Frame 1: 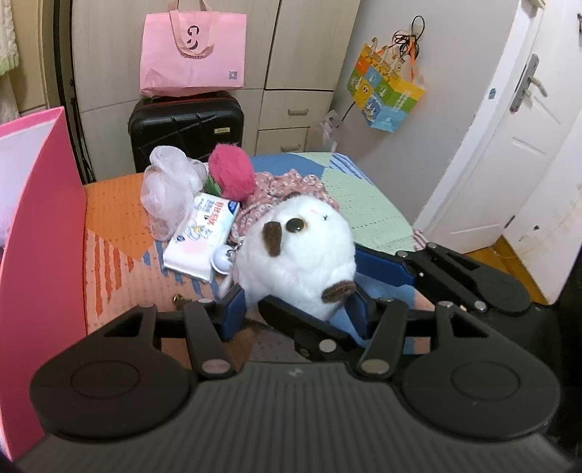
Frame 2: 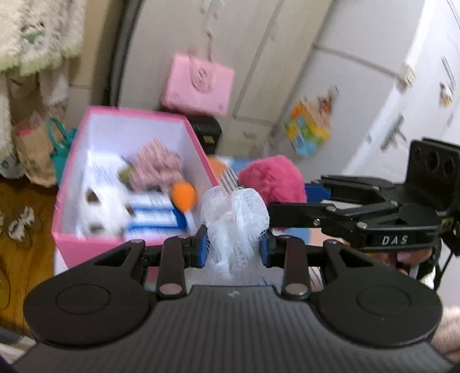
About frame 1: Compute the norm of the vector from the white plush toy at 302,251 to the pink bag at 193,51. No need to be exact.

About 30 inches

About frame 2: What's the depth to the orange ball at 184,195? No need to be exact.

About 13 inches

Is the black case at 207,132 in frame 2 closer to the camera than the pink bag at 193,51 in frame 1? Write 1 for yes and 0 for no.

0

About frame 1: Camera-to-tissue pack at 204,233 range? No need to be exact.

About 8 inches

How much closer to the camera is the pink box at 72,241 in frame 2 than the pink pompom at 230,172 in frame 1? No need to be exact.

3 inches

